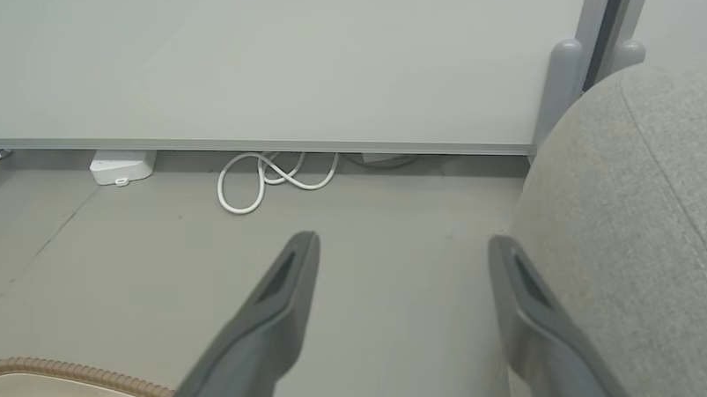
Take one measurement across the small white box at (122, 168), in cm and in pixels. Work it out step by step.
Actual size ≈ 10.0 cm
Edge pixels: (90, 168), (153, 168)
Size in the image = 153 − 90 = 63 px
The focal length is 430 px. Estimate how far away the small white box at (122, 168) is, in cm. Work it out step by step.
Depth = focal length × actual size ÷ size in the image = 430 × 10.0 ÷ 63 = 68.3 cm
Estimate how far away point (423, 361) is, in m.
0.491
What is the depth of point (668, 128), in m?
0.218
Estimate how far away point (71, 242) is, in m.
0.626
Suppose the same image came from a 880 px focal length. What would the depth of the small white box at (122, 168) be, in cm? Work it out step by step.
Depth = focal length × actual size ÷ size in the image = 880 × 10.0 ÷ 63 = 139.7 cm
